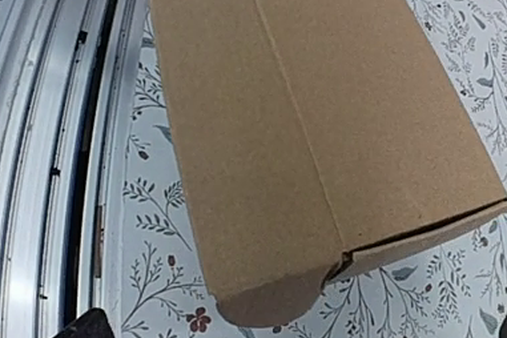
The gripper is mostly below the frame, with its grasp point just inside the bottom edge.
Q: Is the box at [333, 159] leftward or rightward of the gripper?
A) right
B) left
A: A
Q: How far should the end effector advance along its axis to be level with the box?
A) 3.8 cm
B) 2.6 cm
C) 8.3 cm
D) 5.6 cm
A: C
